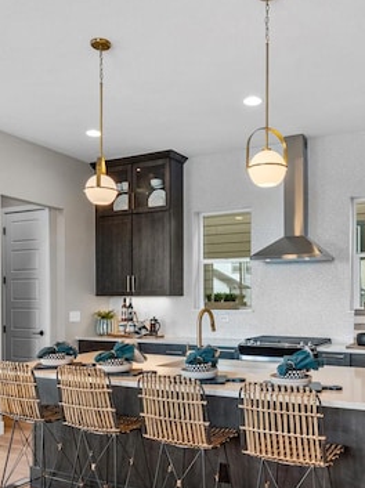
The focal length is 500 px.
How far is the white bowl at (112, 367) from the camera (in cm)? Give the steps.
Endpoints: (96, 366), (132, 366)
Physical size ≈ 23.3 cm
Size in pixels = 132 − 96 = 36 px
Depth = focal length × physical size ÷ size in pixels = 500 × 23.3 ÷ 36 = 323.6 cm
